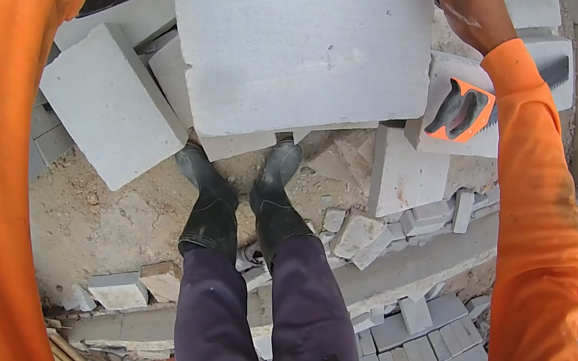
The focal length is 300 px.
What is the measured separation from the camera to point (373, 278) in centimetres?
117.5

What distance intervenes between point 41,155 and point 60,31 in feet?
0.953

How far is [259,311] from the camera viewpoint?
1.151 metres

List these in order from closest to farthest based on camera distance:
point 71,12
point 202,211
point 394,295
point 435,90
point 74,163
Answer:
point 71,12, point 435,90, point 202,211, point 74,163, point 394,295

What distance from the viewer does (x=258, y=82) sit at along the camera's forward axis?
0.303 meters

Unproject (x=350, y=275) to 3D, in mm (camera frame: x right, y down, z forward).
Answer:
(273, 407, 1226)

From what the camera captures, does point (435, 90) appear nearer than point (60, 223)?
Yes

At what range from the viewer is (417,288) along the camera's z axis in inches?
44.84

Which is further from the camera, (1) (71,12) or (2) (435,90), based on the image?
(2) (435,90)

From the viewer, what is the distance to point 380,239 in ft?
3.917

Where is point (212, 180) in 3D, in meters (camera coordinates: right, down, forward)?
(-0.240, 0.000, 0.913)

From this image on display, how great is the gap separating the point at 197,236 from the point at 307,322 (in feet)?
1.148

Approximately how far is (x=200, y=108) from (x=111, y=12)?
40.5 cm

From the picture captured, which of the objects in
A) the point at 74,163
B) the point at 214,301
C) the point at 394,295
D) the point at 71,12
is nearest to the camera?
the point at 71,12

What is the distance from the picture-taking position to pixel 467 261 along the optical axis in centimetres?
115.7

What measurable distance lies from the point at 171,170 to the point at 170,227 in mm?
235

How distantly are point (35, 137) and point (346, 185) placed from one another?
1017mm

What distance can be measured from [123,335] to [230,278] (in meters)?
0.939

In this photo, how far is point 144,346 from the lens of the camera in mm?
1075

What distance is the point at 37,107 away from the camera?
53.0cm

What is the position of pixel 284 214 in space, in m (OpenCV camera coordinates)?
(-0.011, 0.094, 0.815)

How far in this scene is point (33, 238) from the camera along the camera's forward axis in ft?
3.233

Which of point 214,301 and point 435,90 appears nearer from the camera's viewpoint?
point 435,90
